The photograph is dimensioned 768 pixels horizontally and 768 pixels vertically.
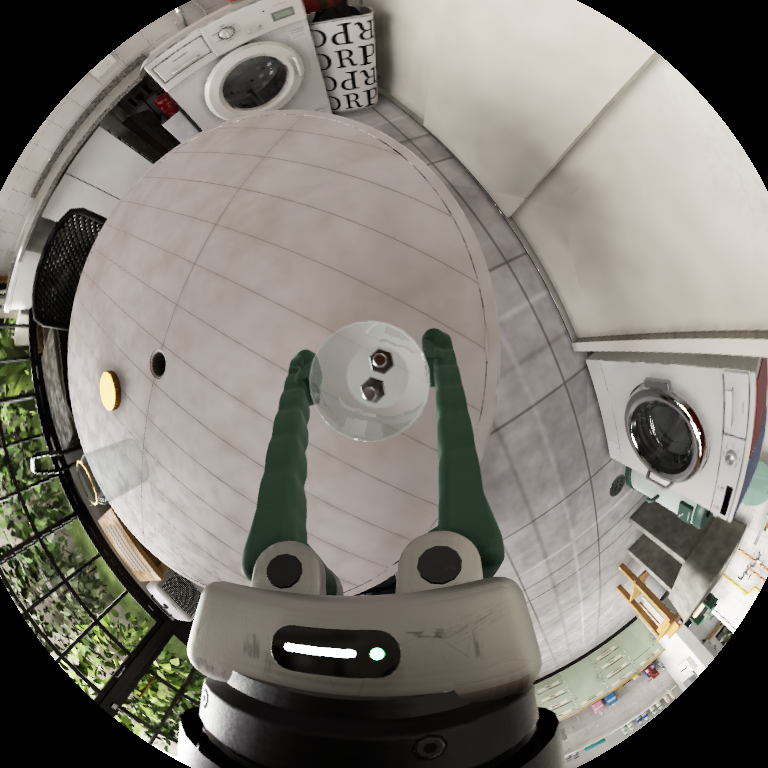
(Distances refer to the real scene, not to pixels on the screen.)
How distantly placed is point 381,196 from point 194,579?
743mm

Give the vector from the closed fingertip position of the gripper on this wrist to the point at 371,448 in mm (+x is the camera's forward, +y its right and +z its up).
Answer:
(108, -5, -90)

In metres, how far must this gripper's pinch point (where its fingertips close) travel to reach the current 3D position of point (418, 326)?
0.11

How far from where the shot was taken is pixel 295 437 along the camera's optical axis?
96mm

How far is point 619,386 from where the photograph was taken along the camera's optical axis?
775mm

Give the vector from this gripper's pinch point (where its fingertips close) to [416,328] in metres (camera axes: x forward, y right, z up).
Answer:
(0.093, 0.043, 0.039)

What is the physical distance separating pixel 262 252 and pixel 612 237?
3.061 feet

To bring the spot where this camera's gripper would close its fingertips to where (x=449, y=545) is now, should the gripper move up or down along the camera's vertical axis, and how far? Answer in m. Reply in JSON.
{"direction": "down", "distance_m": 0.054}

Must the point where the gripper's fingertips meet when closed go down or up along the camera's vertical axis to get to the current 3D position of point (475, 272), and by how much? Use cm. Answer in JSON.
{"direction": "up", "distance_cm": 10.5}

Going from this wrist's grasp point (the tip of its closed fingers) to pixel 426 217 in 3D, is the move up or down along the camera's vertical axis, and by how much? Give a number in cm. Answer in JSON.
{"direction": "up", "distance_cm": 17.2}

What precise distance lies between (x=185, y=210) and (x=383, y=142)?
312mm

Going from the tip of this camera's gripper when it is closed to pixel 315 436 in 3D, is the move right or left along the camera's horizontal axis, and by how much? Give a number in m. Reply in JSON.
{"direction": "left", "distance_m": 0.068}

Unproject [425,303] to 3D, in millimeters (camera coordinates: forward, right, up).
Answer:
(262, 44, 85)

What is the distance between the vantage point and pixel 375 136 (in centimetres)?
23.8

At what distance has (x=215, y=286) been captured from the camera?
26.5 cm

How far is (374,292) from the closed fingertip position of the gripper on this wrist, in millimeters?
119

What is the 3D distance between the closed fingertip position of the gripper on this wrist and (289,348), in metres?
0.14

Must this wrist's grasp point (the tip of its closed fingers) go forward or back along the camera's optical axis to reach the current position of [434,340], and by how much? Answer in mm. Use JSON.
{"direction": "back", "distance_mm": 20}

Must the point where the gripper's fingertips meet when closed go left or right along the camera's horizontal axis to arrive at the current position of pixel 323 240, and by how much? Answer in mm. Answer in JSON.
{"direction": "left", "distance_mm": 60}

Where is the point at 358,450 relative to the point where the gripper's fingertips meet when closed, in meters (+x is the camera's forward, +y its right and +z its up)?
(0.108, -0.019, -0.093)
